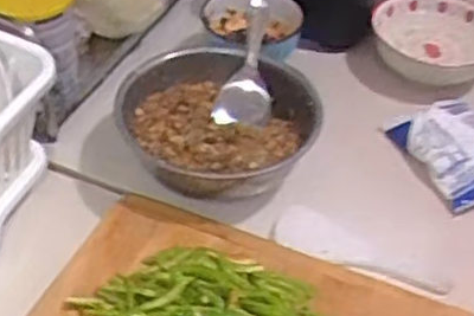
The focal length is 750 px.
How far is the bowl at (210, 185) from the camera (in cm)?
88.9
